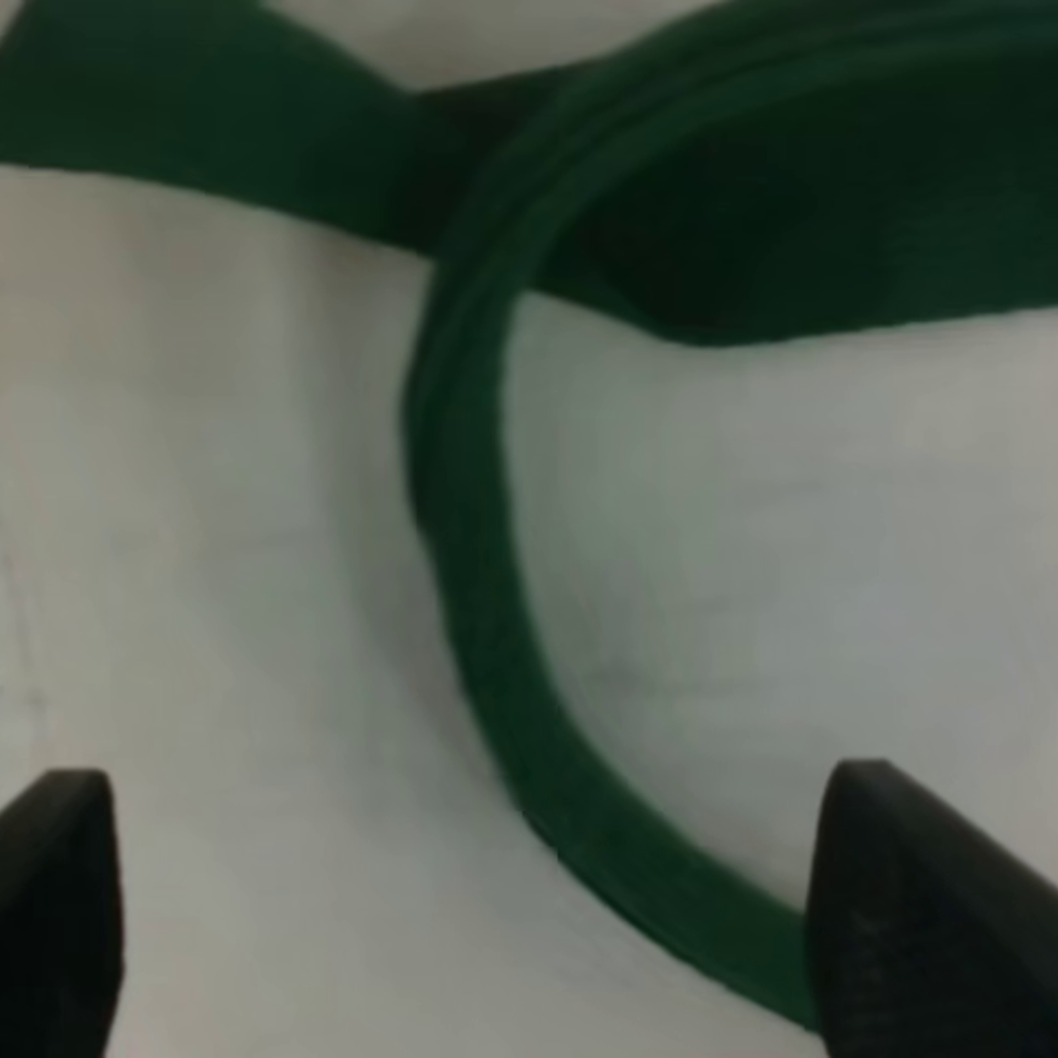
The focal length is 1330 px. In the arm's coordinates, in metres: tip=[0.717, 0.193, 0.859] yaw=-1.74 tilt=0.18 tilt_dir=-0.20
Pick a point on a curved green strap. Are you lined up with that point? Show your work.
Curved green strap: at (470, 549)
Going straight down, the gripper lands at: (444, 587)
Offset right in the picture ≈ 0.004 m
Offset up in the picture ≈ 0.006 m
Picture right, in the arm's axes = (cos(yaw), sin(yaw)) = (cos(-1.74), sin(-1.74)) = (-0.168, -0.986)
Picture up, in the arm's axes = (-sin(yaw), cos(yaw)) = (0.986, -0.168)
Move = offset right · picture right + offset up · picture up = 0.004 · (-0.168, -0.986) + 0.006 · (0.986, -0.168) = (0.005, -0.005) m
Goal = tip + move = (0.717, 0.193) + (0.005, -0.005) = (0.722, 0.188) m
Length of the move = √(0.005² + (-0.005)²) = 0.007 m
Lined up (within 0.02 m)? 0.007 < 0.02, so yes
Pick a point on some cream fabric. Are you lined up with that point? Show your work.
Cream fabric: at (221, 549)
Going straight down, the gripper lands at: (444, 587)
Offset right in the picture ≈ -0.037 m
Offset up in the picture ≈ 0.006 m
Picture right, in the arm's axes = (cos(yaw), sin(yaw)) = (cos(-1.74), sin(-1.74)) = (-0.168, -0.986)
Picture up, in the arm's axes = (-sin(yaw), cos(yaw)) = (0.986, -0.168)
Move = offset right · picture right + offset up · picture up = -0.037 · (-0.168, -0.986) + 0.006 · (0.986, -0.168) = (0.012, 0.035) m
Goal = tip + move = (0.717, 0.193) + (0.012, 0.035) = (0.729, 0.228) m
Length of the move = √(0.012² + 0.035²) = 0.037 m
Lined up (within 0.02 m)? 0.037 ≥ 0.02, so no
